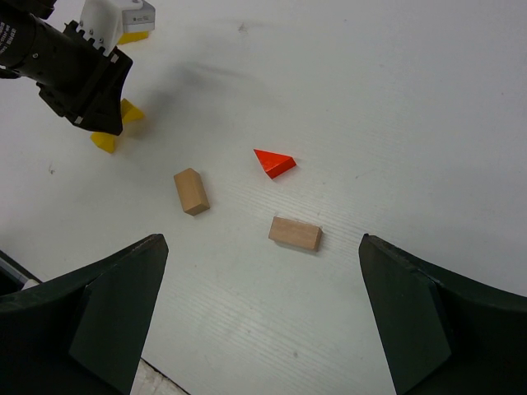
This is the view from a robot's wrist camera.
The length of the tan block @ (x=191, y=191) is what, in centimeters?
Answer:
Approximately 5 cm.
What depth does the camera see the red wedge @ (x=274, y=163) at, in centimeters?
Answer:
Roughly 36 cm from the viewpoint.
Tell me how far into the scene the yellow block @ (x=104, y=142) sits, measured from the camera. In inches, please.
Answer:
Roughly 18 in from the viewpoint.
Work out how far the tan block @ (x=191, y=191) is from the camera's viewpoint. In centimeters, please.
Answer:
38 cm, roughly.
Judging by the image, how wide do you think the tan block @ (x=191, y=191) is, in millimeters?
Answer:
Something like 32 mm.
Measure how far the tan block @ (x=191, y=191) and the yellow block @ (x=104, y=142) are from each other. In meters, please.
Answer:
Around 0.17 m.
